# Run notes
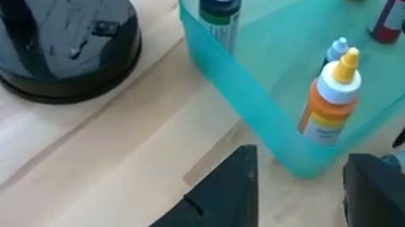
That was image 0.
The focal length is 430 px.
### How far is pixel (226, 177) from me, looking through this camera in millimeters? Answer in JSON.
{"answer_mm": 85}

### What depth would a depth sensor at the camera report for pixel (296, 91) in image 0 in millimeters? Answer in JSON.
{"answer_mm": 385}

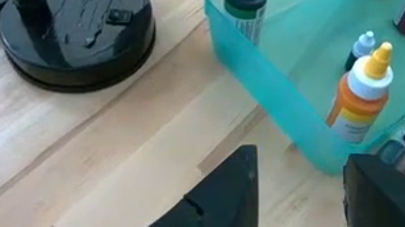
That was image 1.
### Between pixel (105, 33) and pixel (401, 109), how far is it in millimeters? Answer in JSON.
{"answer_mm": 266}

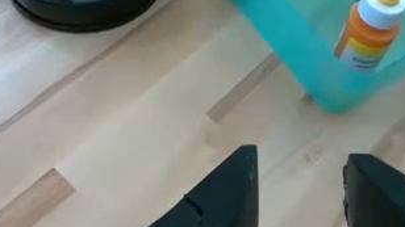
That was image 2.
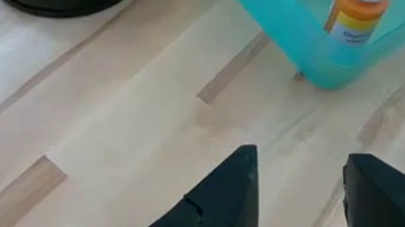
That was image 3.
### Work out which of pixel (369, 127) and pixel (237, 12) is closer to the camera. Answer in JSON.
{"answer": "pixel (369, 127)"}

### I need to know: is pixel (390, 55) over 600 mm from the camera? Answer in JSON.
{"answer": false}

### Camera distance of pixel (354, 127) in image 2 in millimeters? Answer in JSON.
{"answer_mm": 308}

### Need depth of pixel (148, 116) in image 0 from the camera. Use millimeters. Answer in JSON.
{"answer_mm": 368}

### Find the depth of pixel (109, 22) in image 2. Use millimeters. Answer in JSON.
{"answer_mm": 343}

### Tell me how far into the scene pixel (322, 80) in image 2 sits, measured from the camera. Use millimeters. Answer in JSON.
{"answer_mm": 290}

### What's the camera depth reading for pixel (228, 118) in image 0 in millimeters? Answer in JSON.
{"answer_mm": 368}

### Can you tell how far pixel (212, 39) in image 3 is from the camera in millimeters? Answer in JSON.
{"answer_mm": 331}

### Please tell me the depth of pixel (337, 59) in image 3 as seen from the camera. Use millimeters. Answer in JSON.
{"answer_mm": 267}

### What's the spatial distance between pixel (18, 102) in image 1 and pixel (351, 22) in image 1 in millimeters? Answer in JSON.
{"answer_mm": 315}

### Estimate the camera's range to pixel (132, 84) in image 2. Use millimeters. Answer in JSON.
{"answer_mm": 324}

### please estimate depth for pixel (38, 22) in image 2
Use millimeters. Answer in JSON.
{"answer_mm": 347}

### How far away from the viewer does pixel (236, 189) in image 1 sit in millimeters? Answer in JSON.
{"answer_mm": 80}

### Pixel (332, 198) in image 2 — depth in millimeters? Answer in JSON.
{"answer_mm": 283}

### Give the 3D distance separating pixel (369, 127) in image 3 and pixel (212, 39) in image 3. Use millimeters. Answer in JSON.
{"answer_mm": 137}

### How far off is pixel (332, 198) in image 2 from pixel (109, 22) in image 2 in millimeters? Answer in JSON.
{"answer_mm": 214}

